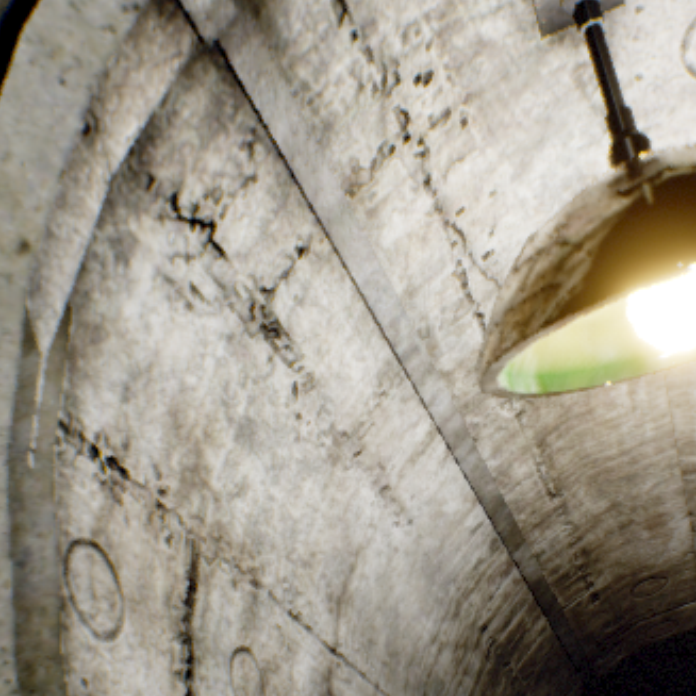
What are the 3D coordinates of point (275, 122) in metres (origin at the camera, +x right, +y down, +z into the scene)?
(-0.08, -0.27, 0.94)

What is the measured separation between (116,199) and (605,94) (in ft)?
1.92

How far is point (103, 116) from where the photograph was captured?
0.84 metres

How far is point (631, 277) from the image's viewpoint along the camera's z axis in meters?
0.55

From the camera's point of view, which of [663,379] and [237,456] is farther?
[663,379]

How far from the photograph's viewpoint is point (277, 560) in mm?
1143

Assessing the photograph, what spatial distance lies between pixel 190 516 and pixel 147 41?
0.59m

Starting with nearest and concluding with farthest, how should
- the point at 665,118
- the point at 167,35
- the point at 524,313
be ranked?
the point at 524,313 → the point at 167,35 → the point at 665,118

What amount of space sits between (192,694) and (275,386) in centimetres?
47

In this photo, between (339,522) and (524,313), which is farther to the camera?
(339,522)

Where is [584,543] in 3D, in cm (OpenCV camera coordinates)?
(60, 50, 161)

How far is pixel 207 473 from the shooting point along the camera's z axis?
3.41 feet

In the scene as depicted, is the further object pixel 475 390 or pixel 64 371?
pixel 475 390

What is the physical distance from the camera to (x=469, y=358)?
1.22 meters

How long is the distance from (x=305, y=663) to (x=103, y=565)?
0.46 metres

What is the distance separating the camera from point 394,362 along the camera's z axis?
3.85 feet

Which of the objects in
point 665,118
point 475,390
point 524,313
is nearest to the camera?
point 524,313

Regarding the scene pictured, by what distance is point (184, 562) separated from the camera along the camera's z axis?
1.00 metres

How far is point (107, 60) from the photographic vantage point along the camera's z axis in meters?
0.81

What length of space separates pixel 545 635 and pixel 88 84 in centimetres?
165

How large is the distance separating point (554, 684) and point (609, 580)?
1.50 feet

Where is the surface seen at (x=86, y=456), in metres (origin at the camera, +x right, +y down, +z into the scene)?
(-0.31, 0.14, 0.90)

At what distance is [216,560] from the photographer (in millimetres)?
1044
